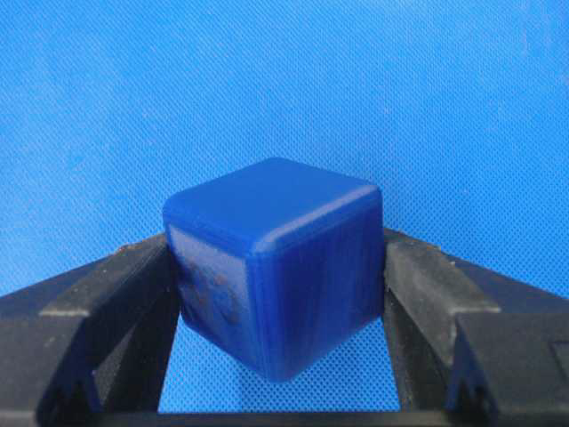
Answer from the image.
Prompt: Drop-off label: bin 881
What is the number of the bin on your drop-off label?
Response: Bin 881

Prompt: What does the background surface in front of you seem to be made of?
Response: Woven fabric

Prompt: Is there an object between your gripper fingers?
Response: Yes, there is an object between my gripper fingers.

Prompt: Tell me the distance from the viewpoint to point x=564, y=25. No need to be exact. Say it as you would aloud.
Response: Twenty-one centimetres

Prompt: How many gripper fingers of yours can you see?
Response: I can see two gripper fingers.

